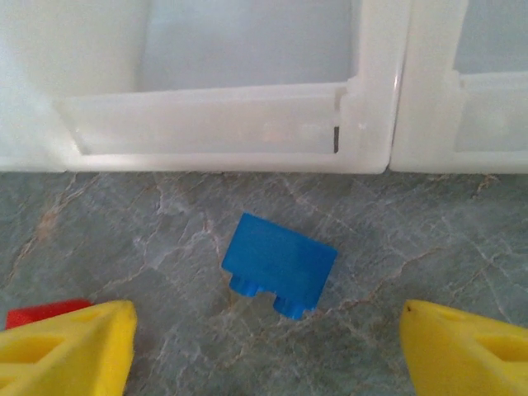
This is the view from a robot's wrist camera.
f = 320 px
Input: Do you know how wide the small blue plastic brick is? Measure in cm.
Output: 2.0 cm
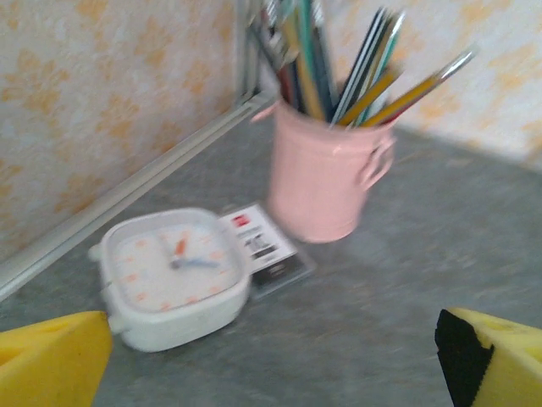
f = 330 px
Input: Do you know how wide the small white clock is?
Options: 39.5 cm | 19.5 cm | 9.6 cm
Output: 9.6 cm
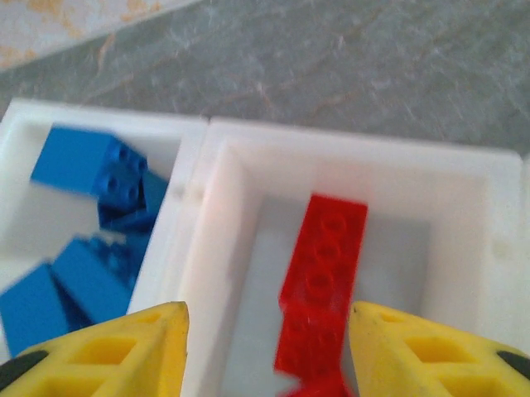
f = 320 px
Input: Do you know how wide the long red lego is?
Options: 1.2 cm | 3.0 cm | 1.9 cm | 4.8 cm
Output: 3.0 cm
